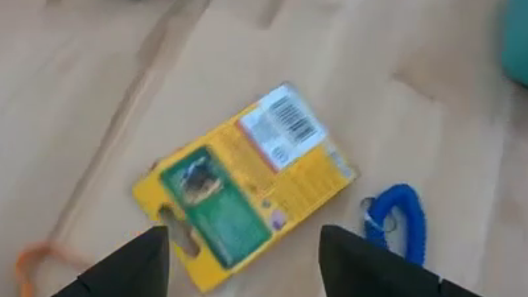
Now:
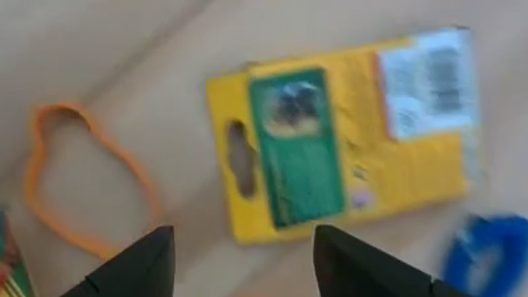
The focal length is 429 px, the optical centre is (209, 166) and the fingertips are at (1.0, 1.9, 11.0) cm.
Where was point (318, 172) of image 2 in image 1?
[236, 214]
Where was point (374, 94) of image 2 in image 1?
[249, 146]
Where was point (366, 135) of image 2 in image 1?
[257, 175]
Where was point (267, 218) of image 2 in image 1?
[217, 264]
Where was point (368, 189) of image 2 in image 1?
[278, 211]
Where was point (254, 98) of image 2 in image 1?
[169, 184]
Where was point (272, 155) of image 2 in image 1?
[199, 217]
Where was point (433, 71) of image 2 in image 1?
[280, 116]
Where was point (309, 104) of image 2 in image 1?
[207, 171]
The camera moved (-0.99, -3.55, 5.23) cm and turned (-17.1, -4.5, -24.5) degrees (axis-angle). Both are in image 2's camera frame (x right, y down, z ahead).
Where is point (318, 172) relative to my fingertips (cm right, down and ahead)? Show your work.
Same point in image 1: (236, 214)
Lens distortion: small
Corrected for the turn = (236, 214) rotated by (17.1, 4.5, 24.5) degrees = (274, 103)
Disparity in y = 103 - 172 = -69 px
Pixels from centre = 103 - 166 = -63 px
Depth = (focal length * move down - pixels from centre * move ahead) / disparity = (429 * (-3.55) - (-63) * 5.23) / (-69) = (-1522.95 - (-329.49)) / (-69) = -1193.46 / (-69) = 17.3 cm
Right of the camera = (x - centre x) * depth / focal length = (318 - 209) * 17.3 / 429 = 4.4 cm
Down from the camera = (y - centre y) * depth / focal length = (172 - 166) * 17.3 / 429 = 0.2 cm
From the fingertips = (right, down, depth) - fingertips = (4.4, 0.2, 17.3) - (1.0, 1.9, 11.0) = (3.4, -1.7, 6.3) cm
Is that point where the fingertips would close? no
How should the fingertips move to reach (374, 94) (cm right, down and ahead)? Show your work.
Same point in image 1: (249, 146)
Lens distortion: small
Corrected for the turn = (249, 146) rotated by (17.1, 4.5, 24.5) degrees = (319, 43)
Disparity in x = 319 - 374 = -55 px
Pixels from centre = 319 - 209 = 110 px
Depth = (focal length * move right - pixels from centre * move ahead) / disparity = (429 * (-0.99) - 110 * 5.23) / (-55) = (-424.71 - 575.3) / (-55) = -1000.01 / (-55) = 18.2 cm
Right of the camera = (x - centre x) * depth / focal length = (374 - 209) * 18.2 / 429 = 7.0 cm
Down from the camera = (y - centre y) * depth / focal length = (94 - 166) * 18.2 / 429 = -3.1 cm
From the fingertips = (right, down, depth) - fingertips = (7.0, -3.1, 18.2) - (1.0, 1.9, 11.0) = (6.0, -5.0, 7.2) cm
Is that point where the fingertips would close? no
